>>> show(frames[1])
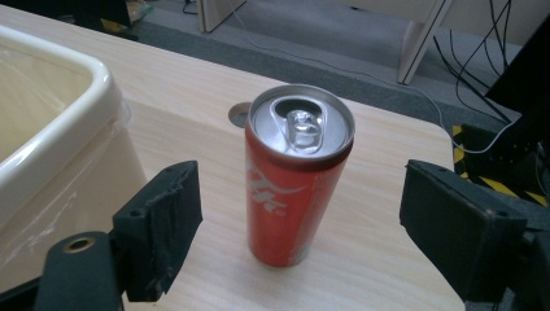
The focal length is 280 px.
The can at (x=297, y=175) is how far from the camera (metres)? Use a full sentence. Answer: The can at (x=297, y=175) has a depth from the camera of 0.134 metres.
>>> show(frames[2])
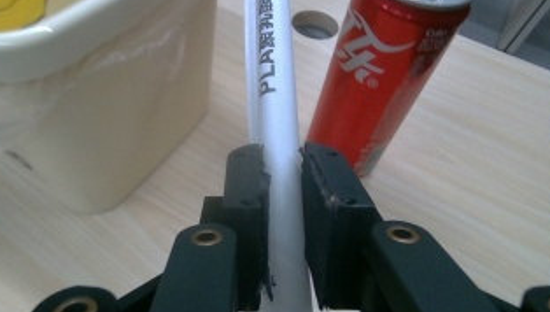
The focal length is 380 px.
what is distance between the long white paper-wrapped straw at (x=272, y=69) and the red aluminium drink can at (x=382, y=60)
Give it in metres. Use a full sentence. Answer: A string stretched from the long white paper-wrapped straw at (x=272, y=69) to the red aluminium drink can at (x=382, y=60) would measure 0.097 metres.
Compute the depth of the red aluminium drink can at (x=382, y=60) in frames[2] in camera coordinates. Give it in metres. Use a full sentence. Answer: Along the camera's viewing axis, the red aluminium drink can at (x=382, y=60) in frames[2] is 0.197 metres out.
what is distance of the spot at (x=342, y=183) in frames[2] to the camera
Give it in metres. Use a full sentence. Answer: From where the picture was taken, the spot at (x=342, y=183) in frames[2] is about 0.085 metres away.
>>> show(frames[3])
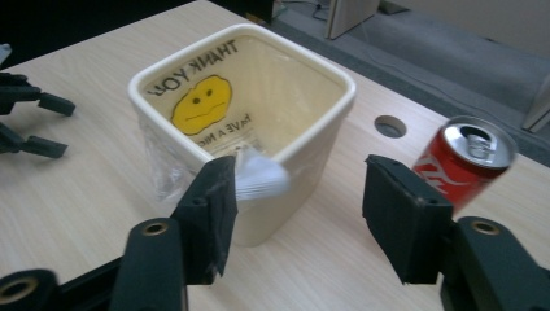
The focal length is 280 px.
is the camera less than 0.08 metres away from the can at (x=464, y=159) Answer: no
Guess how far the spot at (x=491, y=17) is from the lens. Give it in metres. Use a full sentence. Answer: In camera coordinates, the spot at (x=491, y=17) has a depth of 1.219 metres.
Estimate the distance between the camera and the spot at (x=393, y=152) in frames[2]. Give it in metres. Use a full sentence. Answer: The picture puts the spot at (x=393, y=152) in frames[2] at a depth of 0.313 metres.
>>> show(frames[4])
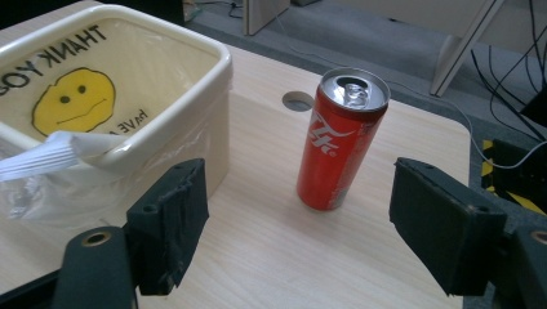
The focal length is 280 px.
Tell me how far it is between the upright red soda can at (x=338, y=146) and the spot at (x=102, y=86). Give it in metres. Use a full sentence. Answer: From the upright red soda can at (x=338, y=146) to the spot at (x=102, y=86) it is 0.256 metres.
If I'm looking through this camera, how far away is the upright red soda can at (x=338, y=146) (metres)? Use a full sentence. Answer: The estimated depth of the upright red soda can at (x=338, y=146) from the camera is 0.227 metres.
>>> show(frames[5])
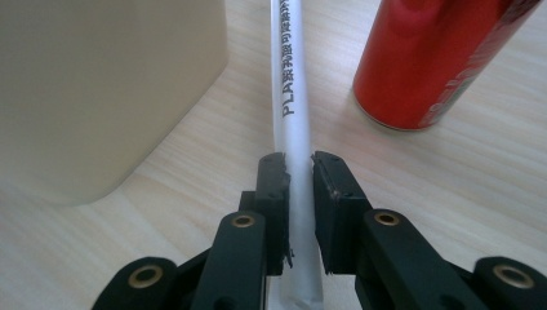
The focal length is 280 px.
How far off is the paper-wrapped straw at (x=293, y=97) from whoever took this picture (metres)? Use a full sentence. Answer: The distance from the camera to the paper-wrapped straw at (x=293, y=97) is 0.120 metres.
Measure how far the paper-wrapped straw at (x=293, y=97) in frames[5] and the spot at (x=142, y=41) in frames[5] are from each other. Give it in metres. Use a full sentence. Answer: In the real scene, the paper-wrapped straw at (x=293, y=97) in frames[5] and the spot at (x=142, y=41) in frames[5] are separated by 0.065 metres, point to point.
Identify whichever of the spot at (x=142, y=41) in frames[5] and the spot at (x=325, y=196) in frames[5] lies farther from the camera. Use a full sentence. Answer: Of the spot at (x=142, y=41) in frames[5] and the spot at (x=325, y=196) in frames[5], the camera is farther from the spot at (x=142, y=41) in frames[5].
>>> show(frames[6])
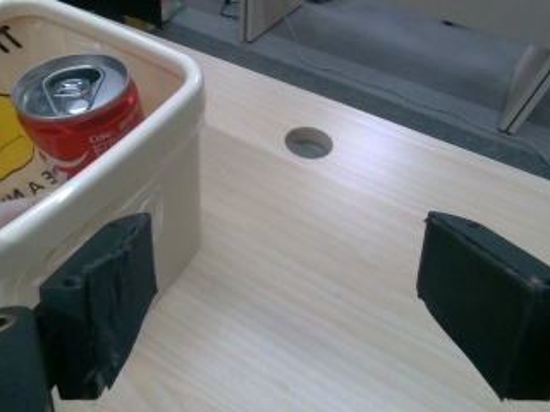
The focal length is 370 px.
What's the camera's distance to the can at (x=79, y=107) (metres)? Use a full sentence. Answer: Measured from the camera, the can at (x=79, y=107) is 0.164 metres away.
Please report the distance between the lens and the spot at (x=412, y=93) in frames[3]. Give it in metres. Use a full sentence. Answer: The spot at (x=412, y=93) in frames[3] appears at a camera distance of 1.510 metres.
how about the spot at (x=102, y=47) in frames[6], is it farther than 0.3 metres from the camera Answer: no
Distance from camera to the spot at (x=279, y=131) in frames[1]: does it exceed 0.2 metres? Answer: no
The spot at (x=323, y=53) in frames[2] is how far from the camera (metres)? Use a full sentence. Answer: Along the camera's viewing axis, the spot at (x=323, y=53) in frames[2] is 0.373 metres out.
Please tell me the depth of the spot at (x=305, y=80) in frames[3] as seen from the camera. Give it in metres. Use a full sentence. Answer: The picture puts the spot at (x=305, y=80) in frames[3] at a depth of 0.295 metres.
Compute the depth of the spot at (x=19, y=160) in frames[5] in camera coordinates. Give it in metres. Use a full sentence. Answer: The camera sees the spot at (x=19, y=160) in frames[5] at a depth of 0.098 metres.
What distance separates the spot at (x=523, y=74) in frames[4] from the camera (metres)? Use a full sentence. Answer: From where the picture was taken, the spot at (x=523, y=74) in frames[4] is about 1.753 metres away.
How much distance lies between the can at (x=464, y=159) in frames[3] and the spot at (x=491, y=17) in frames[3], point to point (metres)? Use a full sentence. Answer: Between the can at (x=464, y=159) in frames[3] and the spot at (x=491, y=17) in frames[3], the distance is 1.432 metres.
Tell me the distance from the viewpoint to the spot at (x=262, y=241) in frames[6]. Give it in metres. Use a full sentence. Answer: The camera's distance to the spot at (x=262, y=241) in frames[6] comes out to 0.309 metres.
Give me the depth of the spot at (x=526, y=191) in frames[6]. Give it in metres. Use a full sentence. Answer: The estimated depth of the spot at (x=526, y=191) in frames[6] from the camera is 0.378 metres.
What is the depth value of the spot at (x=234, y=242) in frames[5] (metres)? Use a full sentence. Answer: The distance from the camera to the spot at (x=234, y=242) in frames[5] is 0.063 metres.
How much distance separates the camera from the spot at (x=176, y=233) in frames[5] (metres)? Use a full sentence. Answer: From the look of it, the spot at (x=176, y=233) in frames[5] is 0.131 metres from the camera.
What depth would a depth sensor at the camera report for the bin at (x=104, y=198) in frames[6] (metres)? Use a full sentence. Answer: The bin at (x=104, y=198) in frames[6] has a depth from the camera of 0.153 metres.
